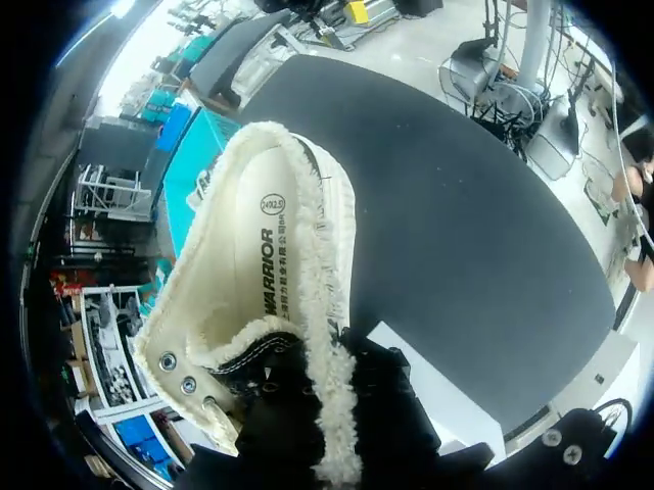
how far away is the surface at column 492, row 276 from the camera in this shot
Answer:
28.4 centimeters
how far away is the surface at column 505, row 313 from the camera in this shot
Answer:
26.8 centimeters
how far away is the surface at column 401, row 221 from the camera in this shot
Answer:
35.7 centimeters
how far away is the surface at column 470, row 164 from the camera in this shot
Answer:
29.9 centimeters
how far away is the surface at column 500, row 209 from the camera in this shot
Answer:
27.8 centimeters
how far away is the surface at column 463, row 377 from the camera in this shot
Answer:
29.0 centimeters
